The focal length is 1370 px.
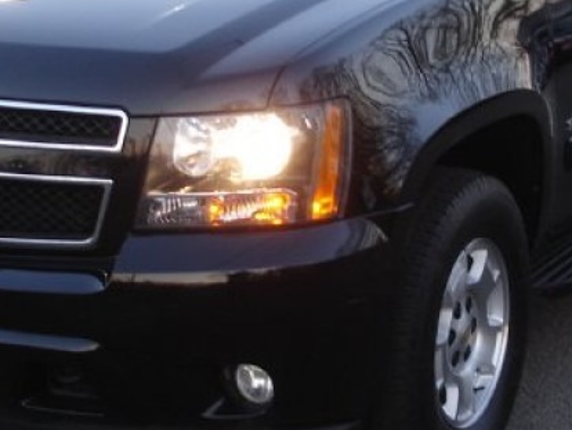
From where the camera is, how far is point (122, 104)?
2.96 meters

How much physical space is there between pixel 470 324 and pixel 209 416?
0.88m

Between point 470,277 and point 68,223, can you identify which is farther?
point 470,277

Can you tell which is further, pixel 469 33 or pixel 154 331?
pixel 469 33

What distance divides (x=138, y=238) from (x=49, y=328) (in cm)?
28

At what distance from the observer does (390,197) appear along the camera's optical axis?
312cm

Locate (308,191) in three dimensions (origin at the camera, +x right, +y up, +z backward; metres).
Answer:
(0.05, 0.05, -3.02)

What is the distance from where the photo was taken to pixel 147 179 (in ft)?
9.73

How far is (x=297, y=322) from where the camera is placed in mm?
2993

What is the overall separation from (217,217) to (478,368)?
1.06m

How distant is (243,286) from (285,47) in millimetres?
544

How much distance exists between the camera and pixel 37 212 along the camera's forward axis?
3.04 m

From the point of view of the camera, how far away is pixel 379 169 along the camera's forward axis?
122 inches

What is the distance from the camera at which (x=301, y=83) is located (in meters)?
2.99

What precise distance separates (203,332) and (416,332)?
1.80 ft

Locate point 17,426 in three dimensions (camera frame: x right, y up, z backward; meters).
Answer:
(-0.62, -0.49, -3.19)

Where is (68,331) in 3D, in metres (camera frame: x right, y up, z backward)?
(-0.47, -0.25, -2.99)

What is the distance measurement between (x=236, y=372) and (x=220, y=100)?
2.03 feet

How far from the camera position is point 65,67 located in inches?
119

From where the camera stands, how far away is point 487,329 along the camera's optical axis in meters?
3.71

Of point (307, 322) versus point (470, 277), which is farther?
point (470, 277)
